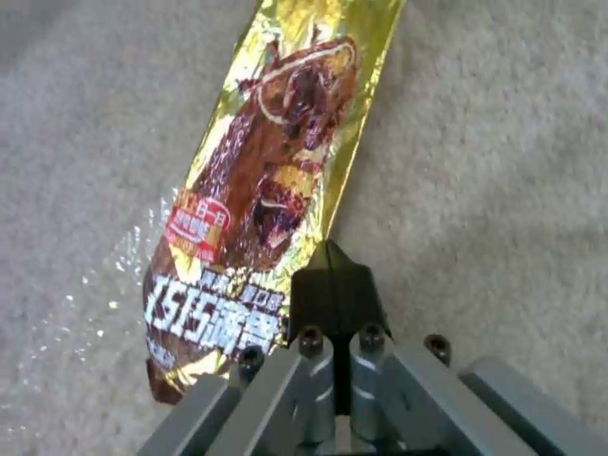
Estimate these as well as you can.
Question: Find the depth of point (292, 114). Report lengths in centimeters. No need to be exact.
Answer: 15 centimeters.

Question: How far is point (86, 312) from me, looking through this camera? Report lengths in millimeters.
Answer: 157 millimeters.

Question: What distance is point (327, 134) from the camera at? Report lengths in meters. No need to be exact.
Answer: 0.15 meters.

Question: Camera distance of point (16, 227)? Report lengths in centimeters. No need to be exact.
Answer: 17 centimeters.

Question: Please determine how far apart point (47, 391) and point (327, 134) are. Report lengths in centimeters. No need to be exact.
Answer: 16 centimeters.

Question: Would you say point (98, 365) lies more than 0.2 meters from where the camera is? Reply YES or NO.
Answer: NO.

